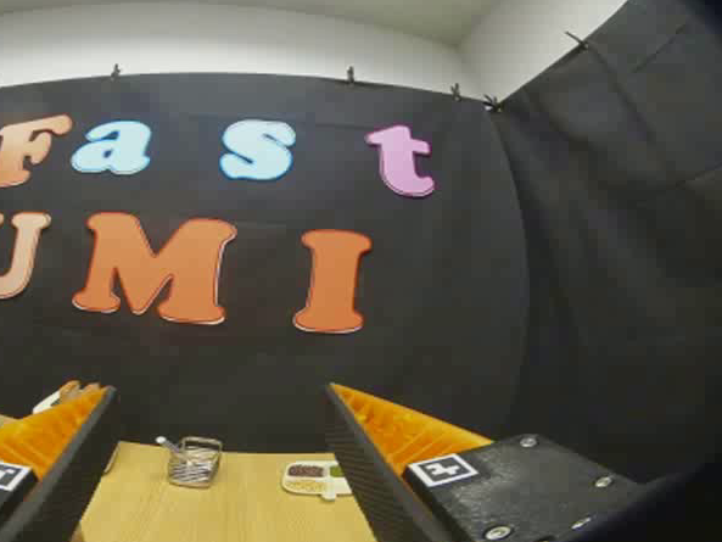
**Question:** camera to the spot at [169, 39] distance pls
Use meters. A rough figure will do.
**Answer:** approximately 1.43 metres

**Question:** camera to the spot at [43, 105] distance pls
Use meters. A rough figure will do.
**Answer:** approximately 0.83 metres

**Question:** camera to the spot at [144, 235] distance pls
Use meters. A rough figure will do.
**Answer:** approximately 0.86 metres

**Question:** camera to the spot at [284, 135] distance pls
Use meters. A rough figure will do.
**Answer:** approximately 1.01 metres

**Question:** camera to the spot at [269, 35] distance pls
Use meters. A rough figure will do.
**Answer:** approximately 1.64 metres

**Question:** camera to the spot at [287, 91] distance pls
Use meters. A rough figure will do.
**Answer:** approximately 1.05 metres

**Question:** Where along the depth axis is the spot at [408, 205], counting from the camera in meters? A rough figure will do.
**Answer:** approximately 1.08 metres

